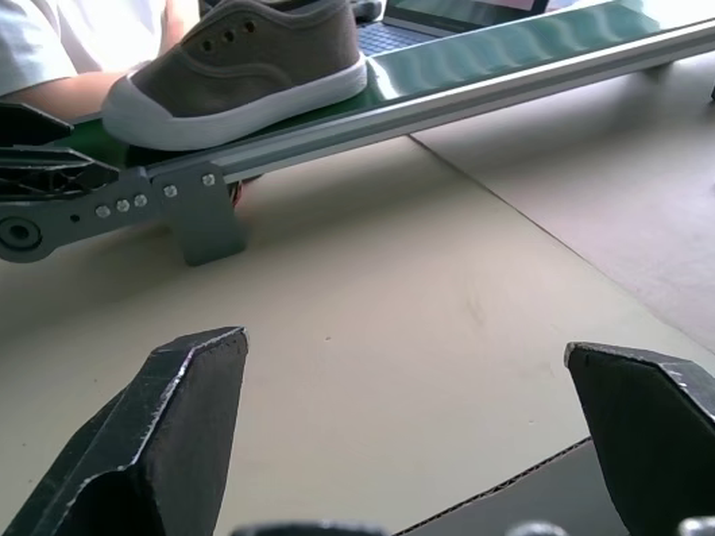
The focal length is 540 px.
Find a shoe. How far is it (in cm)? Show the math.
Position in the image: (259, 64)
Opposite edges: (103, 115), (355, 24)
Apparent size = sqrt((355 - 103)^2 + (115 - 24)^2) = 268 px
True size: about 15.1 cm
Depth = focal length * true size / apparent size = 540 * 15.1 / 268 = 30.4 cm
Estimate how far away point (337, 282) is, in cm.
32.3
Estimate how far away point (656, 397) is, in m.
0.075
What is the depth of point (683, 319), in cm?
28.2
